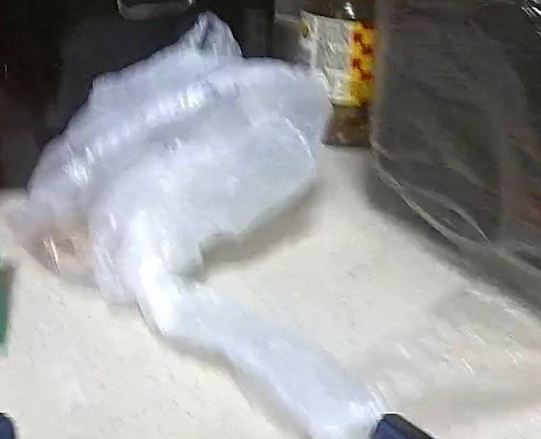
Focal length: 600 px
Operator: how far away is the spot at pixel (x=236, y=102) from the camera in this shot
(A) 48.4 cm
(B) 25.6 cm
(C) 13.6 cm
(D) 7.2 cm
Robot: B
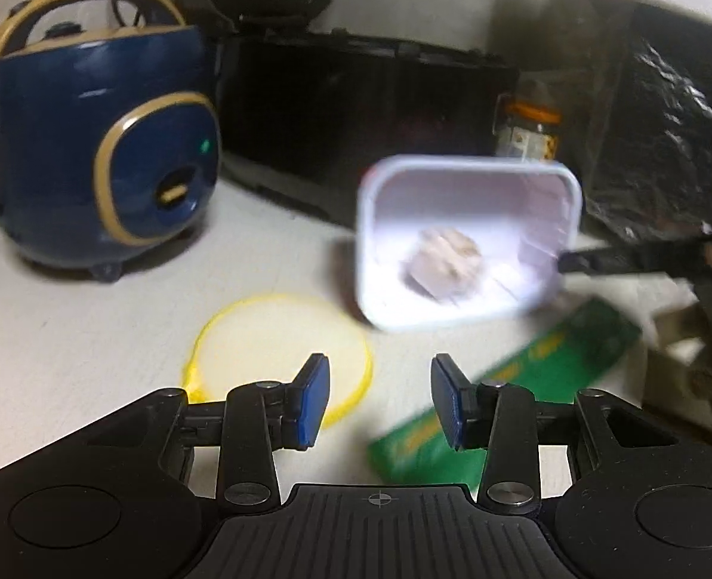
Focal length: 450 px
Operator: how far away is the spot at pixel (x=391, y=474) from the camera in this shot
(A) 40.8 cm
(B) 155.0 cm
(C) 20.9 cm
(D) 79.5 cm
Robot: C
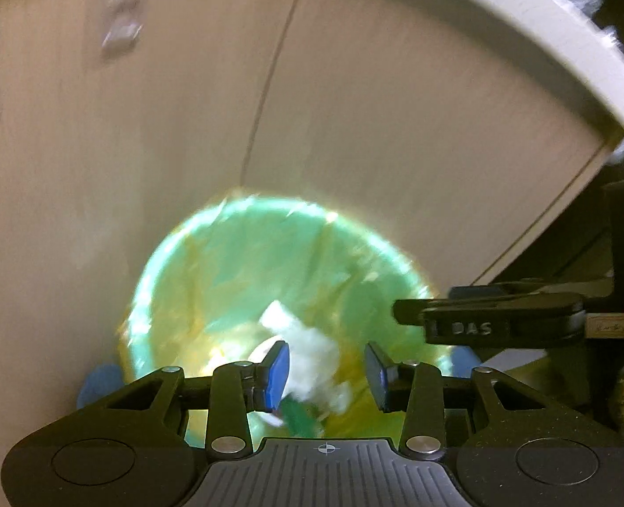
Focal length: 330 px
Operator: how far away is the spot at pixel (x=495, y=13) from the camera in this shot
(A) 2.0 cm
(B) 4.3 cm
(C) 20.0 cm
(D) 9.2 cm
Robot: C
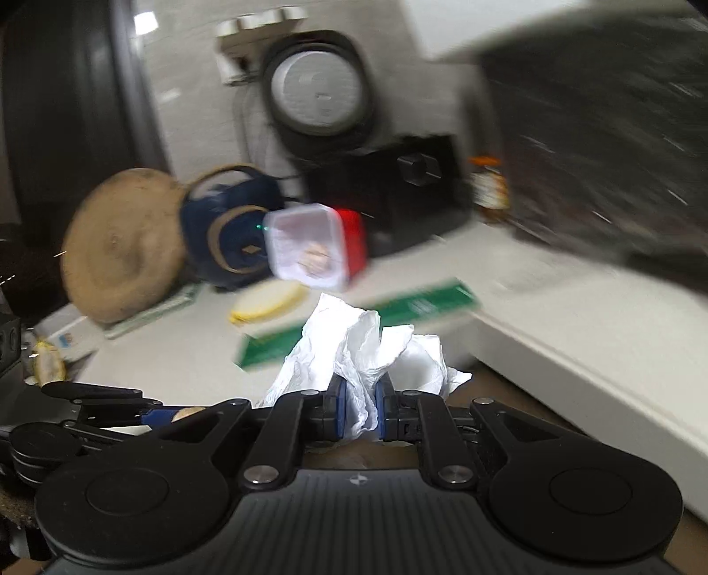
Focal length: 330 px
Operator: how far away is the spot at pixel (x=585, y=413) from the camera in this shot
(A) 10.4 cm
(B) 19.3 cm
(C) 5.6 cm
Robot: B
